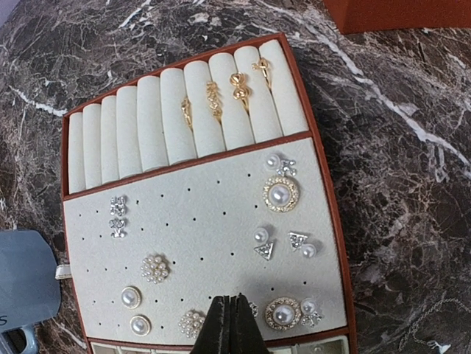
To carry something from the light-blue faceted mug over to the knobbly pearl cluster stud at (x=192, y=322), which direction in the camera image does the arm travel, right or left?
right
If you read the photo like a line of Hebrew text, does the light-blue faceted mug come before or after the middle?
after
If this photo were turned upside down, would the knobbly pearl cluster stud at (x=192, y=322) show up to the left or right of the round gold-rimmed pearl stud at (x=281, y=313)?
right
